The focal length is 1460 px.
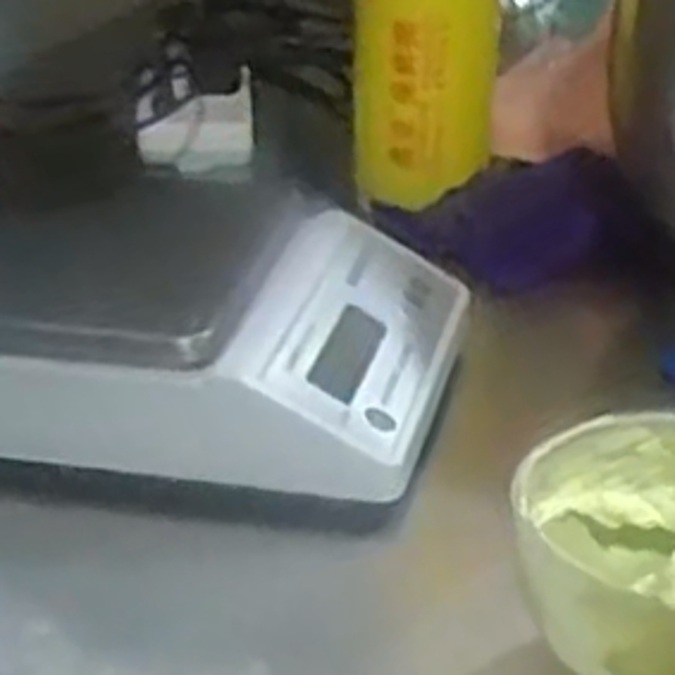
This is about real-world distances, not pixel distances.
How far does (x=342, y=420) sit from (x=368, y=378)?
0.041 m

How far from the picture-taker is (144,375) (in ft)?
2.005

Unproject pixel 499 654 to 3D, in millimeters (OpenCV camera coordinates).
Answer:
(60, 117, 529)

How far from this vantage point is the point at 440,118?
0.916 m

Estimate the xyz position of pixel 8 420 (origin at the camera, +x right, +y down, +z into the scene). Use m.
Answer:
(-0.140, 0.037, 0.638)

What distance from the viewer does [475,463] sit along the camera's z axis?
817mm

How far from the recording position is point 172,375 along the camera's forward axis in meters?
0.609

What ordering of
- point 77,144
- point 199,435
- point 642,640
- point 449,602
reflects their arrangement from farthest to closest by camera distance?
point 77,144 → point 199,435 → point 449,602 → point 642,640

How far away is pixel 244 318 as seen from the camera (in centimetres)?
63.8

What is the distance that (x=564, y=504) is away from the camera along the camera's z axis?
0.529 metres

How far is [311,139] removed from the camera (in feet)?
3.535

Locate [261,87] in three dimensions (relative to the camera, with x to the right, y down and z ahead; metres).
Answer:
(-0.053, -0.176, 1.076)

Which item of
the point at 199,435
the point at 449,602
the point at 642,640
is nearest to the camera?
the point at 642,640

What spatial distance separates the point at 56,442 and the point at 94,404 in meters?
0.029

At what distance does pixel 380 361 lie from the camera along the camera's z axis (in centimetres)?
66.9

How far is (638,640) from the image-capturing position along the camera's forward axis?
43.9cm

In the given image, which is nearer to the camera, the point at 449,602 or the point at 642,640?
the point at 642,640

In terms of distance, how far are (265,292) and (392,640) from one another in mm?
191

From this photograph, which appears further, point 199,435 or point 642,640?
point 199,435

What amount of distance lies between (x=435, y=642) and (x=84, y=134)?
21.27 inches

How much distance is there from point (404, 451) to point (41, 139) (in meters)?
0.450

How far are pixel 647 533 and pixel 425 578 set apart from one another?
9.5cm
